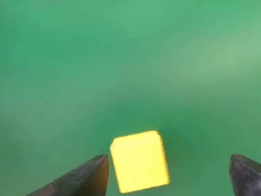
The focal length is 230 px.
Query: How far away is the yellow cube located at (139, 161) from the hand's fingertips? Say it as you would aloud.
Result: thirty-five millimetres
